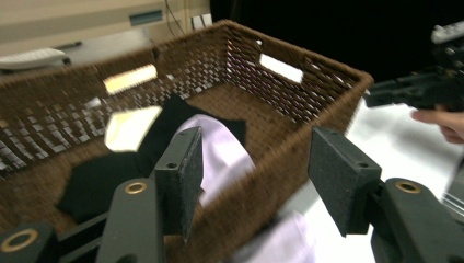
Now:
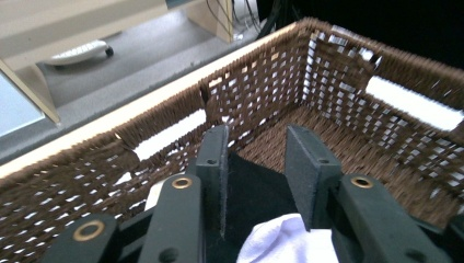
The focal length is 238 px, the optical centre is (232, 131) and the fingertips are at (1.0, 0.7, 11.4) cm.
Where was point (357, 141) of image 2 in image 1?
[260, 102]
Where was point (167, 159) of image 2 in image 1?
[126, 95]
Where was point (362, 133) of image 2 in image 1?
[262, 95]
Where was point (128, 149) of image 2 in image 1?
[101, 79]
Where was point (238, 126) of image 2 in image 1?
[178, 84]
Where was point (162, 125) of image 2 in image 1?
[125, 68]
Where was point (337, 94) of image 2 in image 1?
[246, 70]
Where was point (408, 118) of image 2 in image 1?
[282, 79]
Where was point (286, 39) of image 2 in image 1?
[212, 30]
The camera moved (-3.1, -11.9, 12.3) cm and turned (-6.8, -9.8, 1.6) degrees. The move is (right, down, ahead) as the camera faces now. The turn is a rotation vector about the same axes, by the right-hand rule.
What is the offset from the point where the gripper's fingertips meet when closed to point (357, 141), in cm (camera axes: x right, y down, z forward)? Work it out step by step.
In image 1: (260, 102)
Lens distortion: small
With the camera's turn undone = (260, 102) rotated by (6.8, 9.8, -1.6) degrees = (302, 70)
Disparity in y = 70 - 141 = -71 px
Pixels from centre = 70 - 131 = -61 px
Depth = (focal length · move down - pixels from centre · move ahead) / disparity = (238 · (-11.9) - (-61) · 12.3) / (-71) = (-2832.2 - (-750.3)) / (-71) = -2081.9 / (-71) = 29.3 cm
Right of the camera = (x - centre x) · depth / focal length = (357 - 232) · 29.3 / 238 = 15.4 cm
Down from the camera = (y - centre y) · depth / focal length = (141 - 131) · 29.3 / 238 = 1.2 cm
Offset = (right, down, depth) - fingertips = (15.4, 1.2, 29.3) - (1.0, 0.7, 11.4) = (14.4, 0.5, 17.9) cm
Between the fingers? no
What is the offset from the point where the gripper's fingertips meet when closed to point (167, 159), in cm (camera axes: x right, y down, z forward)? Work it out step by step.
In image 1: (126, 95)
Lens distortion: small
With the camera's turn undone = (126, 95) rotated by (6.8, 9.8, -1.6) degrees = (169, 71)
Disparity in y = 71 - 159 = -88 px
Pixels from centre = 71 - 131 = -60 px
Depth = (focal length · move down - pixels from centre · move ahead) / disparity = (238 · (-11.9) - (-60) · 12.3) / (-88) = (-2832.2 - (-738)) / (-88) = -2094.2 / (-88) = 23.8 cm
Right of the camera = (x - centre x) · depth / focal length = (167 - 232) · 23.8 / 238 = -6.5 cm
Down from the camera = (y - centre y) · depth / focal length = (159 - 131) · 23.8 / 238 = 2.8 cm
Offset = (right, down, depth) - fingertips = (-6.5, 2.8, 23.8) - (1.0, 0.7, 11.4) = (-7.5, 2.1, 12.4) cm
Between the fingers? no
